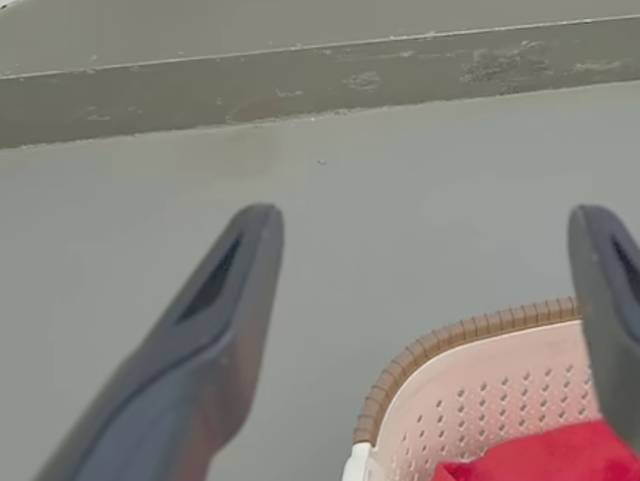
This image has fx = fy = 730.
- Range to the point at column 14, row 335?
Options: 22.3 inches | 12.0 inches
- 22.3 inches
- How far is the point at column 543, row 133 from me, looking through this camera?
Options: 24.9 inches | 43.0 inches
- 24.9 inches
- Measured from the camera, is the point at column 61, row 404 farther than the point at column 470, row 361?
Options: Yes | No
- Yes
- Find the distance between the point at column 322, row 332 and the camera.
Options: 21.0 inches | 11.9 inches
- 21.0 inches
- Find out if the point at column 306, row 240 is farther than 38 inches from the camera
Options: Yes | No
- No
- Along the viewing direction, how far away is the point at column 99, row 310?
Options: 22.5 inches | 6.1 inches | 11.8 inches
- 22.5 inches
